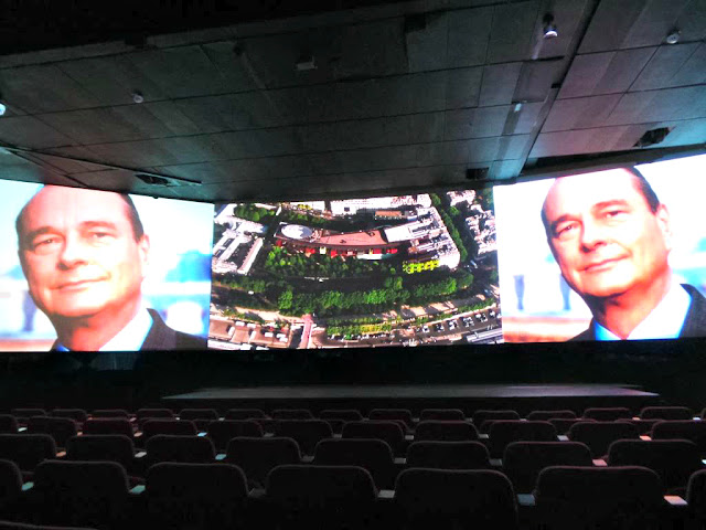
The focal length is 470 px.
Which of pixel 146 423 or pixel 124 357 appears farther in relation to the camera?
pixel 124 357

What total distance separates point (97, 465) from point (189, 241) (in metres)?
7.50

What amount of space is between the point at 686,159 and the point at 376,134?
526cm

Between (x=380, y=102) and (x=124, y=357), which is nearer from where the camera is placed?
(x=380, y=102)

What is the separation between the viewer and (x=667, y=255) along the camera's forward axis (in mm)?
7539

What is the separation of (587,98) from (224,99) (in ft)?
14.6

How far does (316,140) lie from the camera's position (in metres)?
6.76

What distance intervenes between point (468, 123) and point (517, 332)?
384cm

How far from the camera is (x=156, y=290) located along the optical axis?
29.1ft

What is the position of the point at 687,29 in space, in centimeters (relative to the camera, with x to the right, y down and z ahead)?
(320, -225, 446)

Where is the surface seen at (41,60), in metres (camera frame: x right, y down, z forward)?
(-3.08, -2.02, 4.62)

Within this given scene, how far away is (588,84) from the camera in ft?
17.9

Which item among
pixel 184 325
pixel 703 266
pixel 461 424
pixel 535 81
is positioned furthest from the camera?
pixel 184 325

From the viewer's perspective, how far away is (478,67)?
502cm

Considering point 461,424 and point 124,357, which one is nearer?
point 461,424

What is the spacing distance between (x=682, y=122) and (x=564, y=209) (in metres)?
2.09

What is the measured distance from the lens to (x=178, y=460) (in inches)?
117

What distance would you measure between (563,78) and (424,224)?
12.8 feet

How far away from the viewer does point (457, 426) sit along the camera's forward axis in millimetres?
3684

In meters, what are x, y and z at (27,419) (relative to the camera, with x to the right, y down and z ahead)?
(-3.33, 1.57, 4.78)

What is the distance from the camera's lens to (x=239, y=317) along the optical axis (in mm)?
9117

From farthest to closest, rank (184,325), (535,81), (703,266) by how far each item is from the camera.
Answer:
(184,325), (703,266), (535,81)

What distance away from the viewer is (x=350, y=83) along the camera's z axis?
5250 millimetres
